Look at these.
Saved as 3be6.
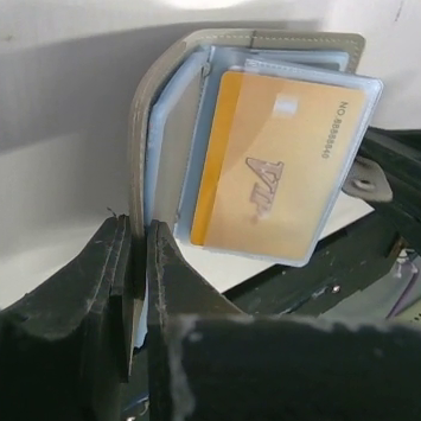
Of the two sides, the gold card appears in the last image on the right.
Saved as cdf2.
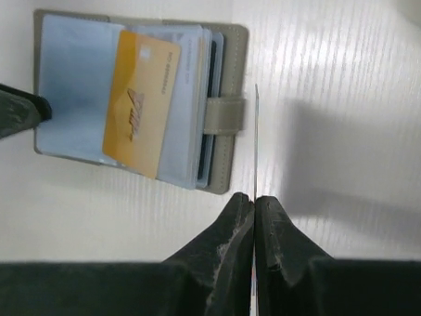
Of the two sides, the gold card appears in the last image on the left.
